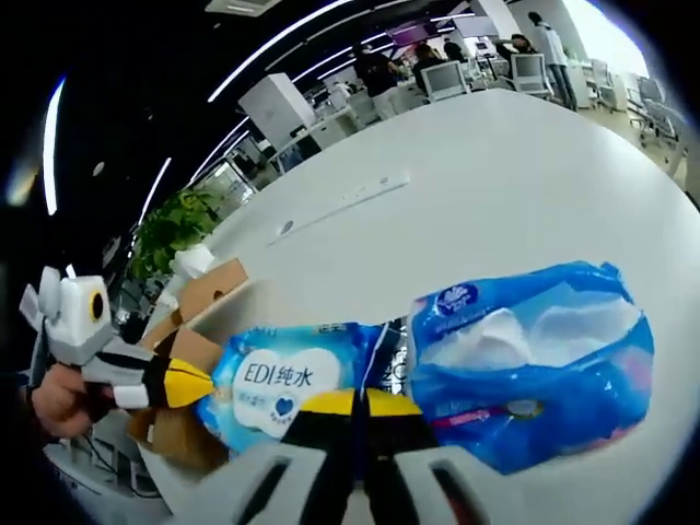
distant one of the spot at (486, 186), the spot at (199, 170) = The spot at (199, 170)
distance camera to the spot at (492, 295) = 8.6 cm
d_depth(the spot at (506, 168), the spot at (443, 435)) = 14.5 cm
